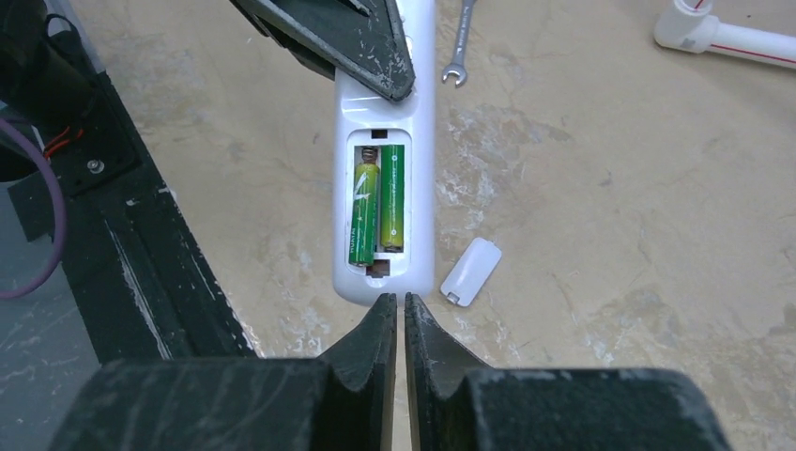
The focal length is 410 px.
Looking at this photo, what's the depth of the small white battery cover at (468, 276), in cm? Depth: 33.6 centimetres.
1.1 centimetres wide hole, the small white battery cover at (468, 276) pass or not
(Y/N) N.
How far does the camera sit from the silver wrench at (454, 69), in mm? Somewhere near 407 millimetres.
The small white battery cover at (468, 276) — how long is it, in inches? 2.4 inches end to end.
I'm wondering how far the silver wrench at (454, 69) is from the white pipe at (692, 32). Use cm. Somewhere around 22.6 centimetres.
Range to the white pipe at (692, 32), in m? I'd estimate 0.382 metres.
